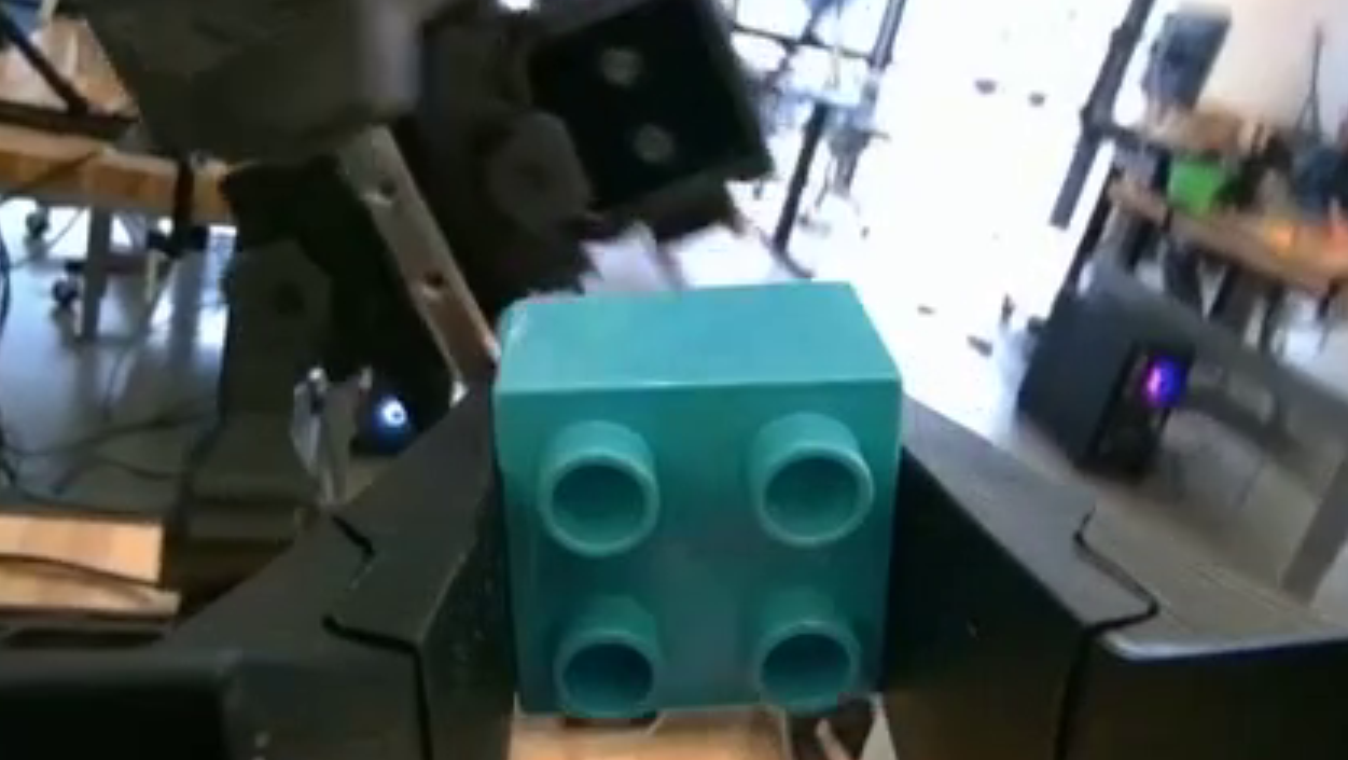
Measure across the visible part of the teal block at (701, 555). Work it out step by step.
Actual size ≈ 3.5 cm
Edge pixels: (693, 291), (707, 705)
Size in pixels = √((707 - 693)² + (705 - 291)²) = 414 px
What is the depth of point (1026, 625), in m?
0.065
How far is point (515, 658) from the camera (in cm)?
8.9
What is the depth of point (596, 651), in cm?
8.6
